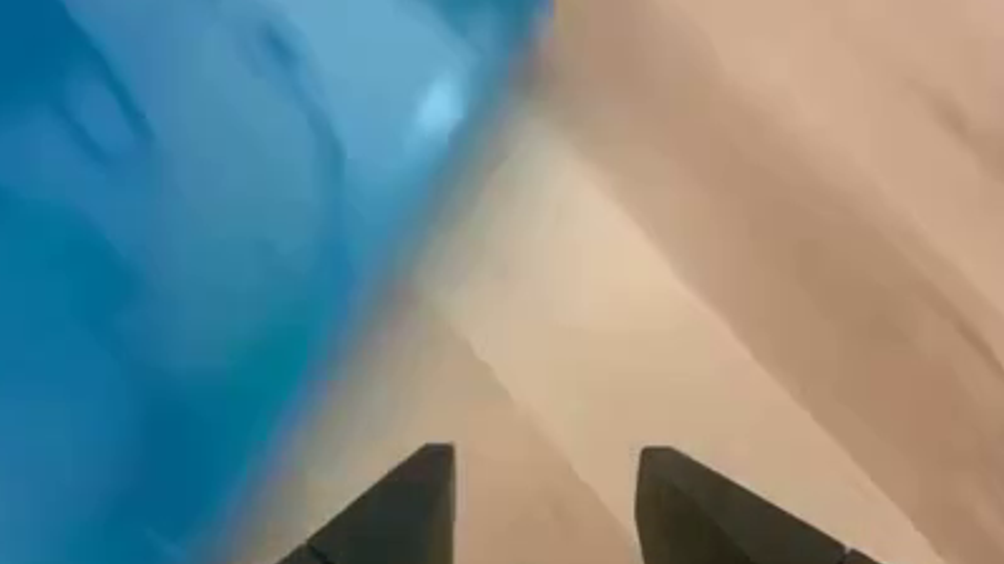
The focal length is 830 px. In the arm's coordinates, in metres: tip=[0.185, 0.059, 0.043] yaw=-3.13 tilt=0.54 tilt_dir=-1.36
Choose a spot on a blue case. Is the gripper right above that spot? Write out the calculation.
Blue case: pixel (61, 144)
Going straight down, the gripper lands at: (559, 476)
Error right in the picture ≈ -0.107 m
Error up in the picture ≈ 0.070 m
Picture right, in the arm's axes = (cos(yaw), sin(yaw)) = (cos(-3.13), sin(-3.13)) = (-1.000, -0.012)
Picture up, in the arm's axes = (-sin(yaw), cos(yaw)) = (0.012, -1.000)
Move = error right · picture right + error up · picture up = -0.107 · (-1.000, -0.012) + 0.070 · (0.012, -1.000) = (0.108, -0.069) m
New position = tip + move = (0.185, 0.059) + (0.108, -0.069) = (0.293, -0.010) m
Distance to move = √(0.108² + (-0.069)²) = 0.128 m
Lined up (within 0.02 m)? 0.128 ≥ 0.02, so no
